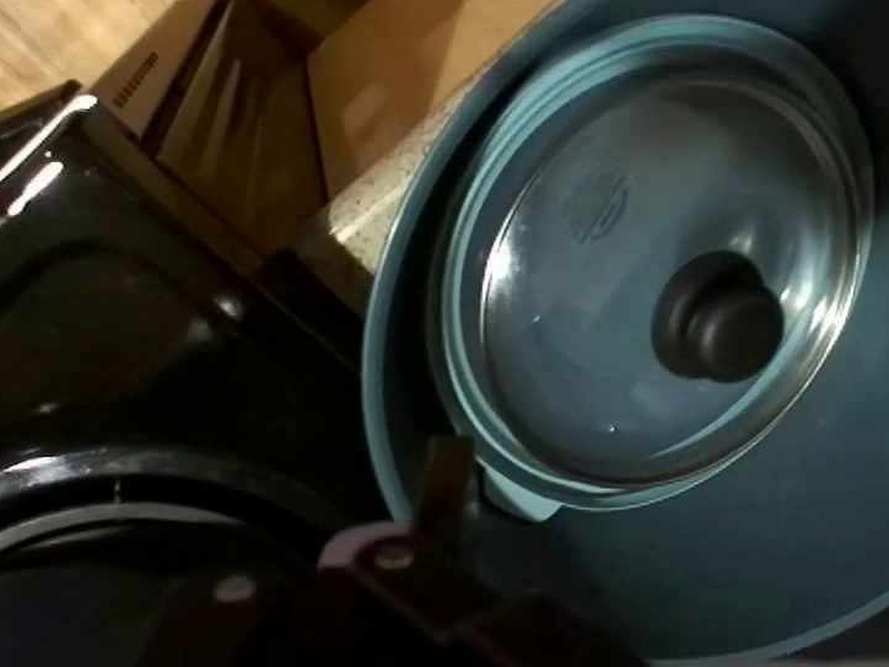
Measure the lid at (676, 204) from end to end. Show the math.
Physical size ≈ 21.2 cm
Edge pixels: (534, 491), (765, 27)
Size in pixels = √((765 − 534)² + (491 − 27)²) = 518 px
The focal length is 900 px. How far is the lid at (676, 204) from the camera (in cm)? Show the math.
Depth = focal length × physical size / size in pixels = 900 × 21.2 / 518 = 36.8 cm
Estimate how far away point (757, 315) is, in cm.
35.1
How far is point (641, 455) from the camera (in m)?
0.43
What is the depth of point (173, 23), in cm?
57.8
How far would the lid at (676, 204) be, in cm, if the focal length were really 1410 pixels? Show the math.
Depth = focal length × physical size / size in pixels = 1410 × 21.2 / 518 = 57.7 cm
